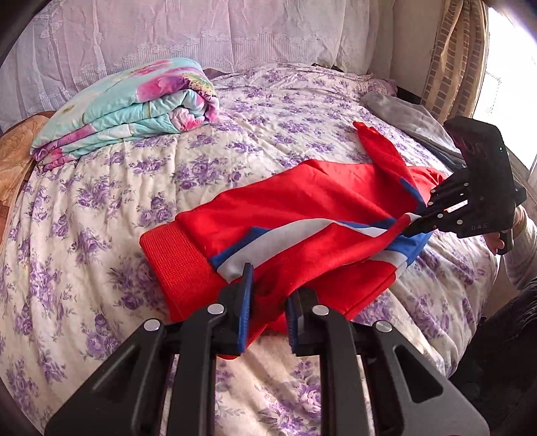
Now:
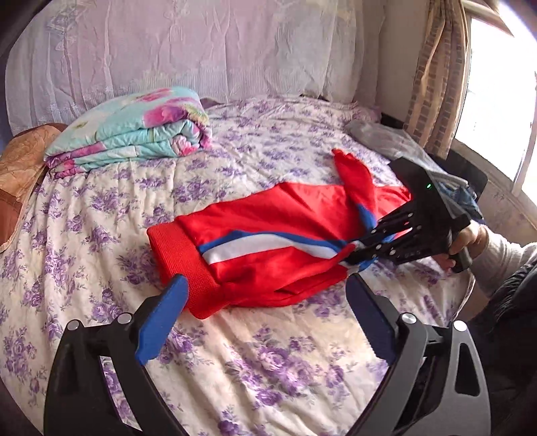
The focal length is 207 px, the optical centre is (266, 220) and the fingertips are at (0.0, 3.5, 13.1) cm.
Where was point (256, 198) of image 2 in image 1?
[278, 181]
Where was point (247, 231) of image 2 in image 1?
[270, 226]
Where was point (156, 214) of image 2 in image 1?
[154, 207]
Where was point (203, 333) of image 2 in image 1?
[228, 375]
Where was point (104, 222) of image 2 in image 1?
[93, 222]
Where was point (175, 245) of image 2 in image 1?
[177, 258]
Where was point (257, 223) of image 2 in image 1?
[282, 213]
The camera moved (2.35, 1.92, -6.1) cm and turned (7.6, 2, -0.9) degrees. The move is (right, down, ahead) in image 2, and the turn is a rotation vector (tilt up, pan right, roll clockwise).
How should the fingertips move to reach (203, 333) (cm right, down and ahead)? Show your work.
Same point in image 1: (228, 375)
Lens distortion: too large to triangulate
Depth by eye ≈ 15.4 cm
Right of the camera ≈ -5.5 cm
Down from the camera ≈ 9.8 cm
From the fingertips = (right, down, depth) - fingertips = (-5.5, 9.8, 15.4) - (0.0, 3.5, 13.1) = (-5.5, 6.3, 2.3) cm
Between the fingers? no
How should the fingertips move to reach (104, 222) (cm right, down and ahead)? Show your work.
Same point in image 1: (93, 222)
Lens distortion: too large to triangulate
Depth by eye ≈ 23.2 cm
Right of the camera ≈ -23.5 cm
Down from the camera ≈ 0.3 cm
From the fingertips = (right, down, depth) - fingertips = (-23.5, 0.3, 23.2) - (0.0, 3.5, 13.1) = (-23.5, -3.2, 10.1) cm
Between the fingers? no
